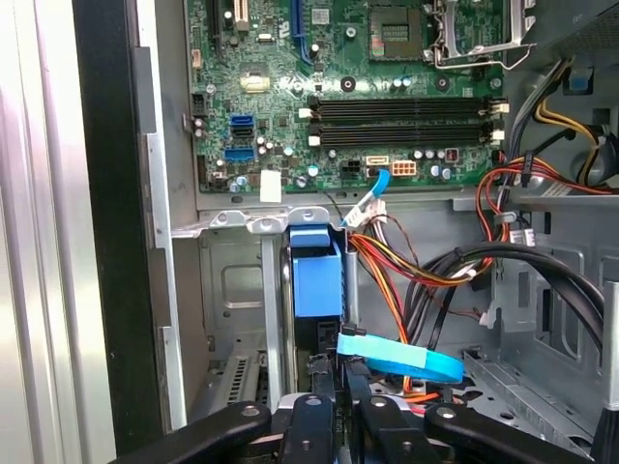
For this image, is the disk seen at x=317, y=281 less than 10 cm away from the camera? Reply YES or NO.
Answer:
NO.
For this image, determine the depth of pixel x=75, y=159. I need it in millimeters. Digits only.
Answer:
311
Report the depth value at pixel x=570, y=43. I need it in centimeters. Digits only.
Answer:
27
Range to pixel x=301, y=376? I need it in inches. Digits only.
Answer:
7
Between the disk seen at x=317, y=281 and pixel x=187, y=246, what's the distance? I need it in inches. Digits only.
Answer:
6
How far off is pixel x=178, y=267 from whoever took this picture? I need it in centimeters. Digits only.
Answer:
25
